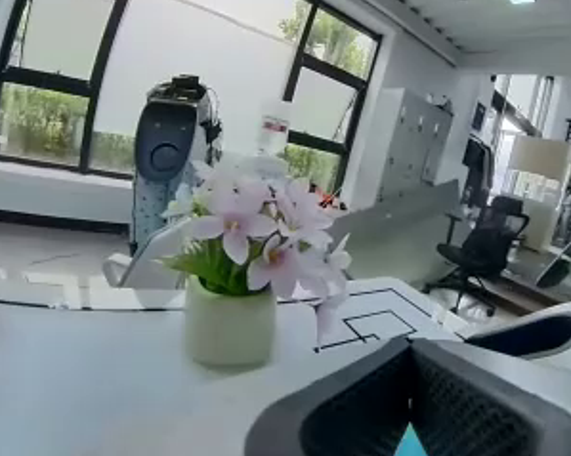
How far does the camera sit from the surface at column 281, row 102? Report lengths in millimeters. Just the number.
2349
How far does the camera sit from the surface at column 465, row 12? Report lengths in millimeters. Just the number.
2148
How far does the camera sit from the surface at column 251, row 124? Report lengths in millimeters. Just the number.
2952
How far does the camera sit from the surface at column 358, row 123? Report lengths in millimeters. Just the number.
3261
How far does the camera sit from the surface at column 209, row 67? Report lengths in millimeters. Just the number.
2617
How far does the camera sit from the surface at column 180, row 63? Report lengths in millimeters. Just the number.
2523
